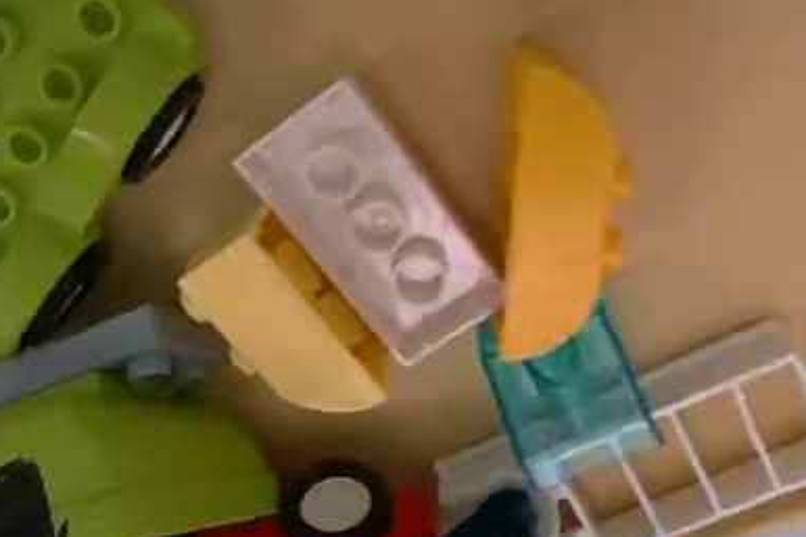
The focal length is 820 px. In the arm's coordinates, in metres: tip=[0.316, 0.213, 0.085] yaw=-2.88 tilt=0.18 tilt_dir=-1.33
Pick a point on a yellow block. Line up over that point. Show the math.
Yellow block: at (293, 333)
Where the gripper would land: (440, 240)
Gap right in the picture ≈ -0.031 m
Gap up in the picture ≈ -0.015 m
Picture right, in the arm's axes = (cos(yaw), sin(yaw)) = (cos(-2.88), sin(-2.88)) = (-0.966, -0.259)
Picture up, in the arm's axes = (-sin(yaw), cos(yaw)) = (0.259, -0.966)
Move = gap right * picture right + gap up * picture up = -0.031 * (-0.966, -0.259) + (-0.015) * (0.259, -0.966) = (0.026, 0.023) m
New position = tip + move = (0.316, 0.213) + (0.026, 0.023) = (0.342, 0.236) m
Length of the move = sqrt(0.026^2 + 0.023^2) = 0.035 m
Lined up before moving (within 0.02 m)? 0.035 >= 0.02, so no
